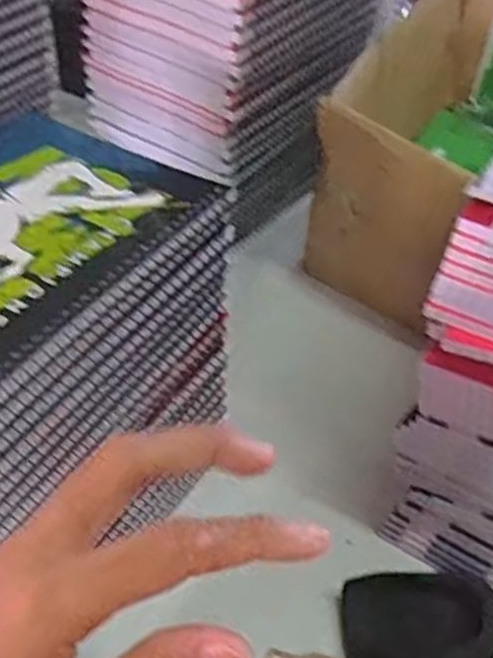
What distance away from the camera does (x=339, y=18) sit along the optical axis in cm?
63.2

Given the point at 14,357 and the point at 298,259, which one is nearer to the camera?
the point at 14,357

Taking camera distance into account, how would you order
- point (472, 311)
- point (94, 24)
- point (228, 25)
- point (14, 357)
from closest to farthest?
point (14, 357), point (472, 311), point (228, 25), point (94, 24)

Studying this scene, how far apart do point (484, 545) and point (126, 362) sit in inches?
9.26

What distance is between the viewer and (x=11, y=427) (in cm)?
32.4

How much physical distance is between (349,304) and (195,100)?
0.20m

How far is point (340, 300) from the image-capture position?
65.6 cm

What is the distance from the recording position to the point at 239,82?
566 mm

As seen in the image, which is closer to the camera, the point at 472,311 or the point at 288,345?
the point at 472,311

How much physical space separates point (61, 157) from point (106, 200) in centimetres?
4.5

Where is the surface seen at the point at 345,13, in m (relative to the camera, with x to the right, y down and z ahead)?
(0.074, -0.238, 0.633)

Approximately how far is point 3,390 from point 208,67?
1.121 feet

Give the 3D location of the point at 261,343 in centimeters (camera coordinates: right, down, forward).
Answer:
(1.2, 1.3, 64.7)

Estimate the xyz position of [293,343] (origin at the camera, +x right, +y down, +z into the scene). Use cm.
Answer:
(3.8, 1.3, 65.0)

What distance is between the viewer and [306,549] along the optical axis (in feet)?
0.75

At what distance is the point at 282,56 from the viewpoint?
0.59 meters

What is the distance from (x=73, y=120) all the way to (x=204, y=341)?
0.980 feet

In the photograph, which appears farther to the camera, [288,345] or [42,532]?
[288,345]

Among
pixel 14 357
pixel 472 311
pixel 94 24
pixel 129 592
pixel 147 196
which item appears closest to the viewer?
pixel 129 592

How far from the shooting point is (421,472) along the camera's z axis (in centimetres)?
45.7

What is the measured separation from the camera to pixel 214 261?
0.43 meters

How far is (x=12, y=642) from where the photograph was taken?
0.690 ft
